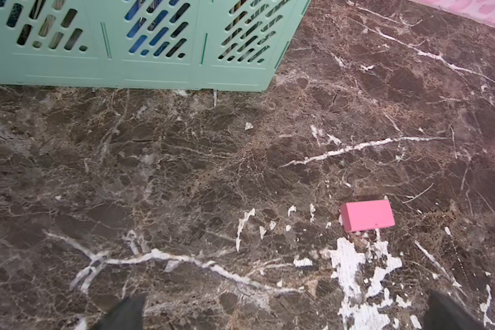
Query: Scanning the photo from its right edge to its left, does the centre come after or before the pink block seen at <365, 215>?
Result: After
Query: From the camera's view, which side of the gripper, left or right, is opposite the side the pink block seen at <365, 215> is on?
Result: Left
